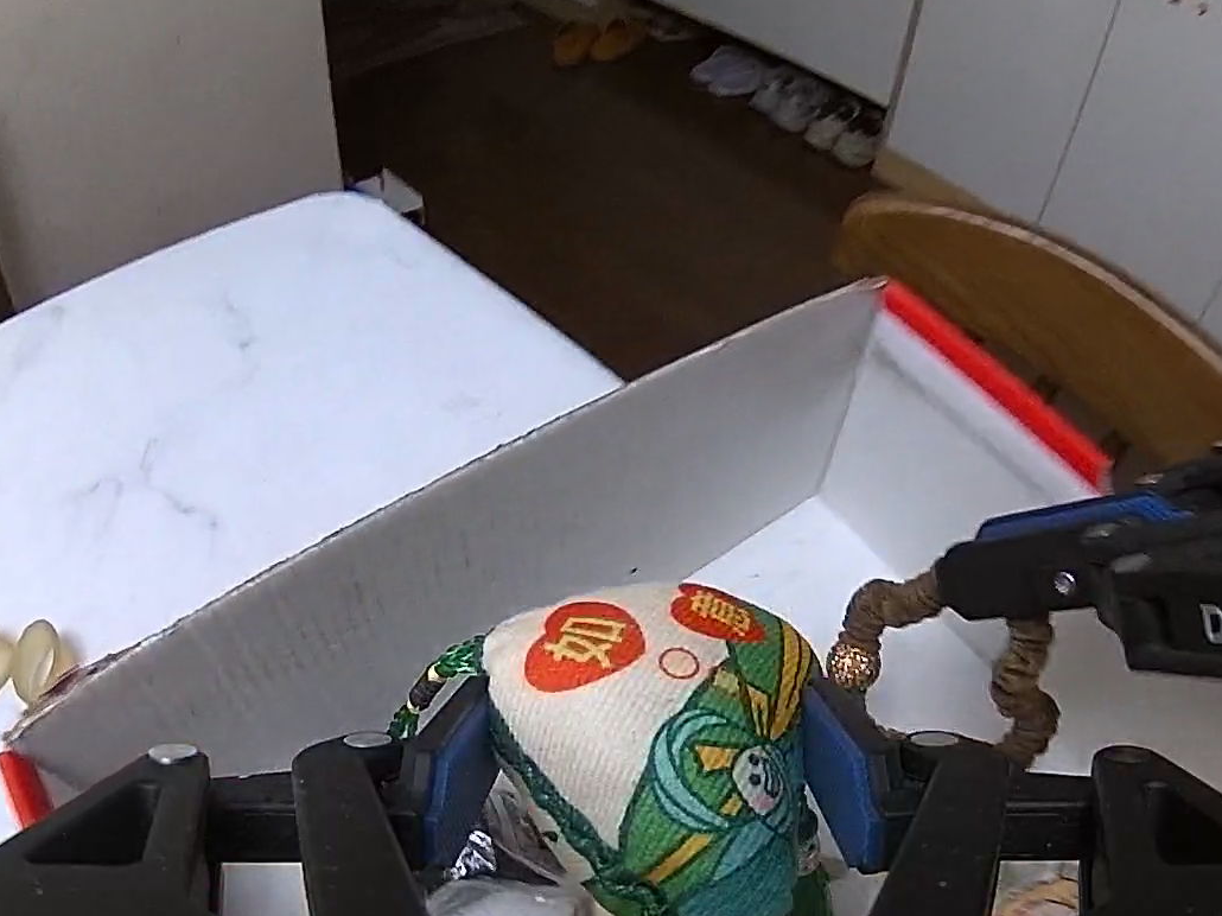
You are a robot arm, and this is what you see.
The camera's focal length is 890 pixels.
Q1. depth check: moving the stuffed cloth pouch to the open white cardboard box at (542,525), does it go closer to the camera or farther from it?
A1. farther

Q2. Does the stuffed cloth pouch measure wider than 0.1 m? Return a boolean.
A2. False

Q3. quick one: in the image, would the open white cardboard box at (542,525) go down or up to get to the stuffed cloth pouch?
A3. down

